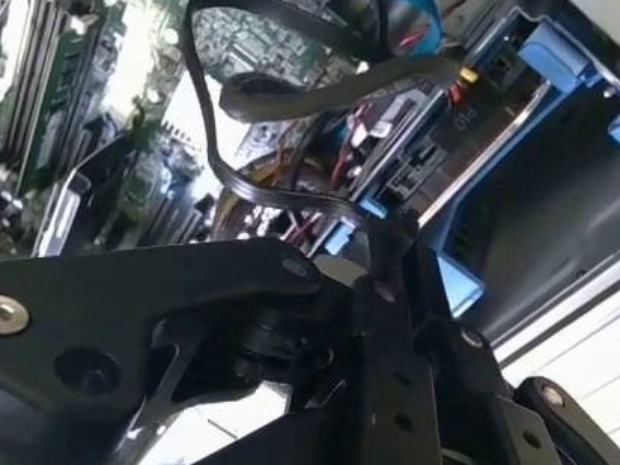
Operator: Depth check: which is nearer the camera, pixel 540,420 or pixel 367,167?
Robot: Pixel 540,420.
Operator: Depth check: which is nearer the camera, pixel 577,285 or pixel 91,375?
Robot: Pixel 91,375.
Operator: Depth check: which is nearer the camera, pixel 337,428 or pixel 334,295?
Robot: Pixel 337,428.
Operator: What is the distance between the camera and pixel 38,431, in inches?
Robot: 2.7 inches.
